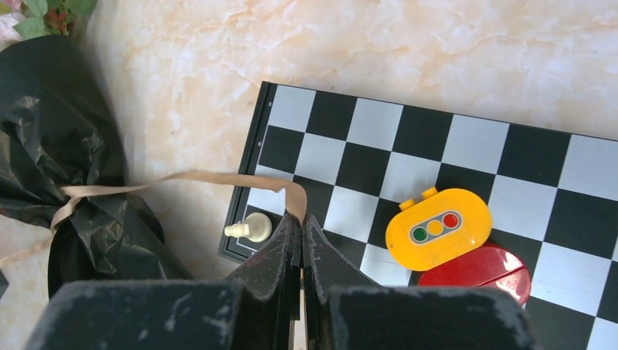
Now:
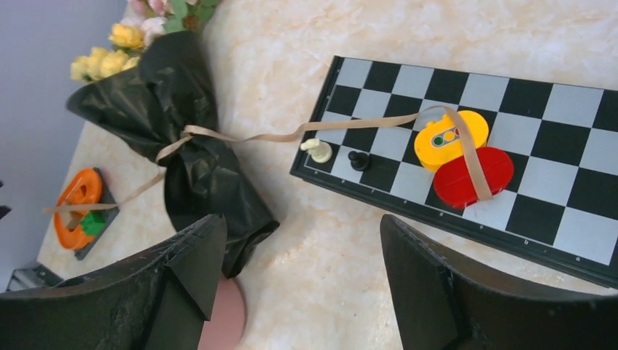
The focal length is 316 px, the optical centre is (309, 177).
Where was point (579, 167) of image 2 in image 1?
[611, 260]
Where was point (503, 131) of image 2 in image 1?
[504, 205]
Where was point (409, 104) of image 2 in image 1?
[373, 158]
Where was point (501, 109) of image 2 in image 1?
[501, 171]
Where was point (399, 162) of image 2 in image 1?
[364, 245]
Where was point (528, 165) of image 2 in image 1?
[542, 255]
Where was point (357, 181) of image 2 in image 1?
hidden
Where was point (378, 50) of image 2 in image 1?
[323, 65]
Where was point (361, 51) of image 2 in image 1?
[299, 66]
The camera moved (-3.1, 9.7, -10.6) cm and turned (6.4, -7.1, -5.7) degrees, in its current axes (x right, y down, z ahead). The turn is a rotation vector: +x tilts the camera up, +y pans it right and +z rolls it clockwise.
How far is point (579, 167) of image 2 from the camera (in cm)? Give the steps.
Same point in image 1: (611, 260)
Lens distortion: small
Corrected for the turn = (611, 260) rotated by (-6.4, 7.1, 5.7) degrees = (700, 353)
Parallax in y = 353 - 167 = 186 px
Pixels from centre = 353 - 177 = 176 px
Depth = (focal length * move down - pixels from centre * move ahead) / parallax = (316 * 9.7 - 176 * (-10.6)) / 186 = (3065.2 - (-1865.6)) / 186 = 4930.8 / 186 = 26.5 cm
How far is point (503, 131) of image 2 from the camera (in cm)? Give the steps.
Same point in image 1: (504, 205)
Lens distortion: small
Corrected for the turn = (504, 205) rotated by (-6.4, 7.1, 5.7) degrees = (562, 269)
Parallax in y = 269 - 131 = 138 px
Pixels from centre = 269 - 177 = 92 px
Depth = (focal length * move down - pixels from centre * move ahead) / parallax = (316 * 9.7 - 92 * (-10.6)) / 138 = (3065.2 - (-975.2)) / 138 = 4040.4 / 138 = 29.3 cm
